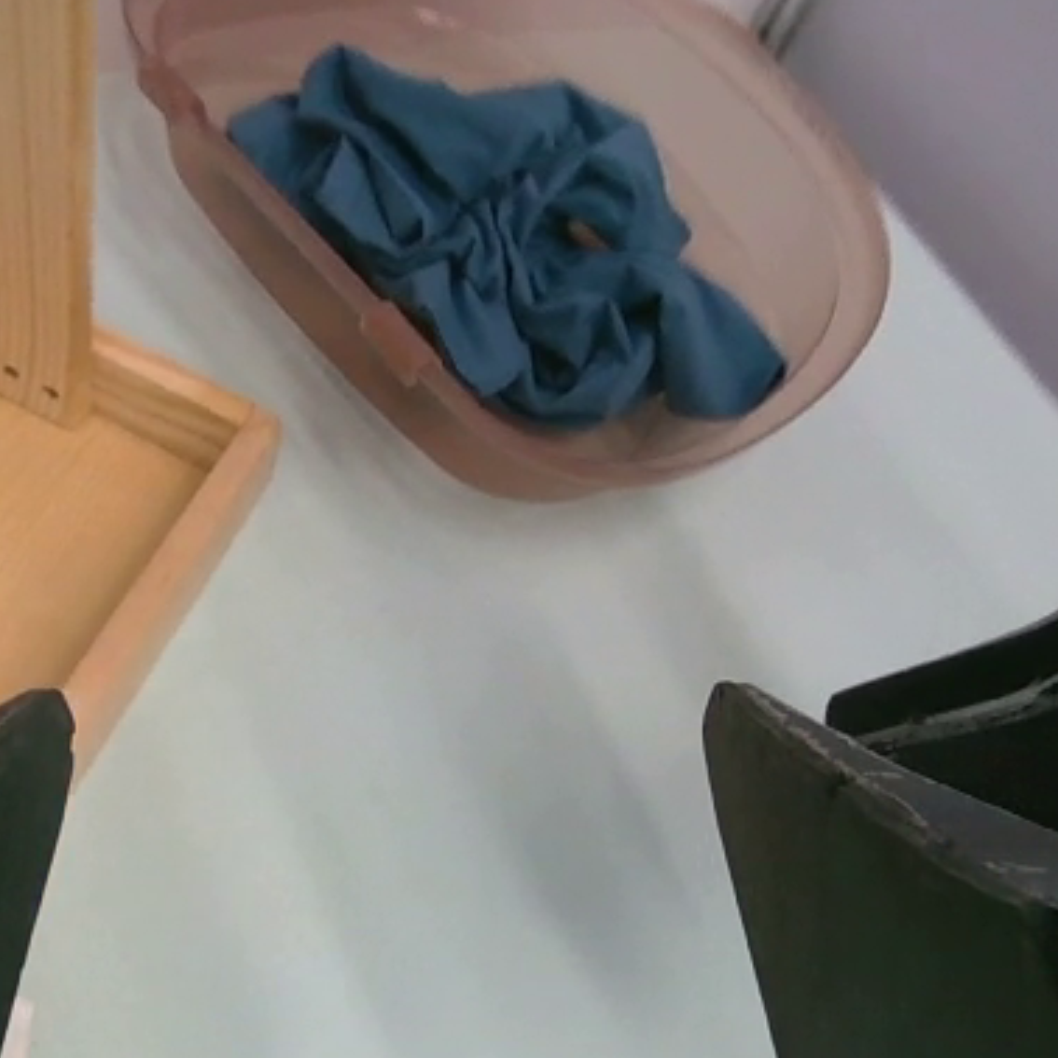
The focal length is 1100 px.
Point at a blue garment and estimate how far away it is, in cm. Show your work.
Pixel: (449, 194)
Edges: (352, 49), (713, 416)
Size in pixels = sqrt((713 - 352)^2 + (416 - 49)^2) = 515 px
Physical size: about 29.0 cm
Depth = focal length * physical size / size in pixels = 1100 * 29.0 / 515 = 61.9 cm
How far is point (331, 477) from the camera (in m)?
0.575
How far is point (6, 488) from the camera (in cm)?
52.2
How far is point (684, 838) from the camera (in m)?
0.520
